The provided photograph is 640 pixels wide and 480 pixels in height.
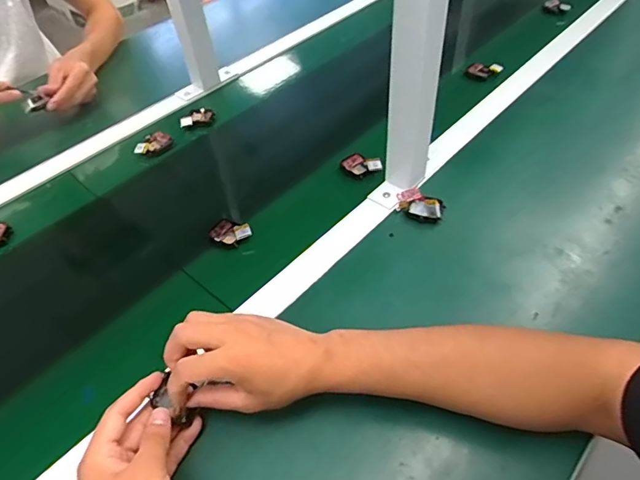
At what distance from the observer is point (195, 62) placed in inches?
30.26

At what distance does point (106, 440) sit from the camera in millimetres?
352

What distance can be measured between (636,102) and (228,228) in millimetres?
639

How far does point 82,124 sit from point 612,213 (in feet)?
2.725

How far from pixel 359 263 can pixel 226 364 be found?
0.228 meters

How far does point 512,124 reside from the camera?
670 millimetres

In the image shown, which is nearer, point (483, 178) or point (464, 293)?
point (464, 293)

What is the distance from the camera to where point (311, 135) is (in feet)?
2.712

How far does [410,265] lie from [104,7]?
830 millimetres

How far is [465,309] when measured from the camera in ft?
1.658

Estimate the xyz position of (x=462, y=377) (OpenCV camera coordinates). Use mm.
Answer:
(116, 113, 377)

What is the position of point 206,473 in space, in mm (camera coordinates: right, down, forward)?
(-97, 199, 392)

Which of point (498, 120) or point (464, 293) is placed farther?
point (498, 120)

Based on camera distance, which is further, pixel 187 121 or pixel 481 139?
pixel 187 121

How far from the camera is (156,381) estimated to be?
389mm

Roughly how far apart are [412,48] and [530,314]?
301mm

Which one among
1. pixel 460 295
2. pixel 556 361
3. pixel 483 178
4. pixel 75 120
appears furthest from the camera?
pixel 75 120

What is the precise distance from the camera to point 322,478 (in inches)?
15.36

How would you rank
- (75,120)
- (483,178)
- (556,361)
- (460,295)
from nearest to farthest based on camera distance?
(556,361)
(460,295)
(483,178)
(75,120)

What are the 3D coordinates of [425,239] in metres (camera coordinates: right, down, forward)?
(0.126, -0.001, 0.551)

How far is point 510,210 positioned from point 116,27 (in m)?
0.835

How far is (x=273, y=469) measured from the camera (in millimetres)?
398

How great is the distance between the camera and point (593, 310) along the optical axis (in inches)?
18.75
